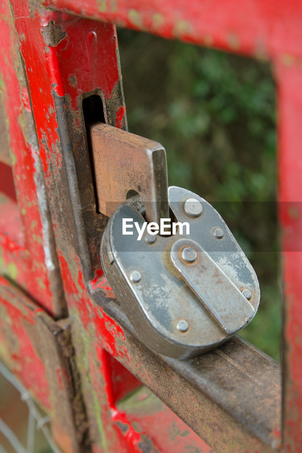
Q: What's the depth to the padlock, in cm? Round it.
A: roughly 34 centimeters
Q: Teleop here, how wide is the padlock so I can set the jaws, in cm? Round it.
A: roughly 8 centimeters
